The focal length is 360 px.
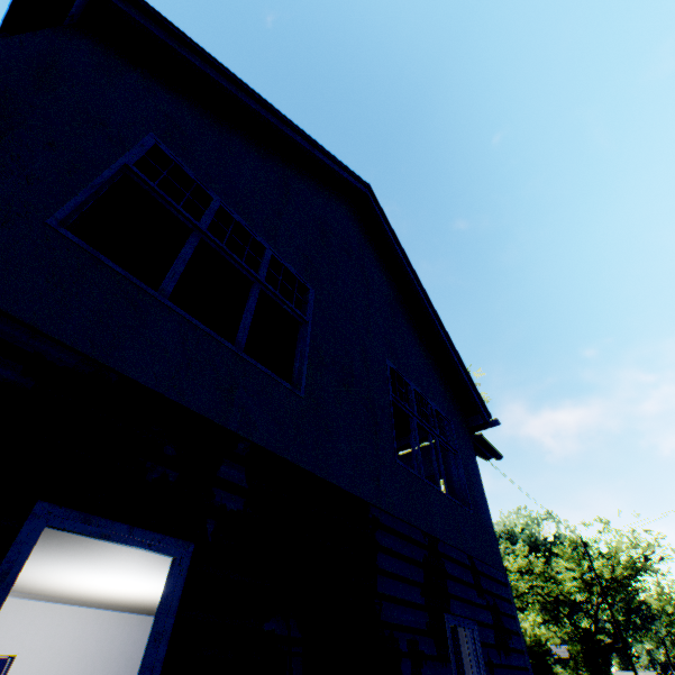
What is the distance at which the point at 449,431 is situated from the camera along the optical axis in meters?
8.37

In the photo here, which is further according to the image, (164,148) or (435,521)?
(435,521)

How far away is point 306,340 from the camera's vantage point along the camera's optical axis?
492 centimetres

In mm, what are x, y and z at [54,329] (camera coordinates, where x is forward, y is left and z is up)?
(2458, 1924, 54)

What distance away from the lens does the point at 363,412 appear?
535 centimetres

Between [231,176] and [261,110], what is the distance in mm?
1471

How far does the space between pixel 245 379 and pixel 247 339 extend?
866cm

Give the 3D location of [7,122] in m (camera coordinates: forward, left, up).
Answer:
(2.79, 2.57, 1.67)

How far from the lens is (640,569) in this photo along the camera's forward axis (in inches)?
1212

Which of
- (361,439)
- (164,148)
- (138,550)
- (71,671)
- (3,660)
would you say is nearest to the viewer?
(164,148)

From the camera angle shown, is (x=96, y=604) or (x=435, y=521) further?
(x=96, y=604)

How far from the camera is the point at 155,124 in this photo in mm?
4263

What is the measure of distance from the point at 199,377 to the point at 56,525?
142cm

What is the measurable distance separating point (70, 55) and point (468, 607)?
28.0 feet

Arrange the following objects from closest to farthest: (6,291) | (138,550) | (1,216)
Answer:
(6,291) → (1,216) → (138,550)

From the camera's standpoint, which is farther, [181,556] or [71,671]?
[71,671]

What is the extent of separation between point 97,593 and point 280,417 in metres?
8.00

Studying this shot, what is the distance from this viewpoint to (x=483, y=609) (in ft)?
19.0

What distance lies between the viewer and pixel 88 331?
2.63 metres

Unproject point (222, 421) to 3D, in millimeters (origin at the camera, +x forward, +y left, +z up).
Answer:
(3256, 1031, -758)

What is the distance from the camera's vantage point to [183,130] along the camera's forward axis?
467cm

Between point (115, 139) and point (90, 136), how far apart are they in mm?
270

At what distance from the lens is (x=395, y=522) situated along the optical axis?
15.8 ft
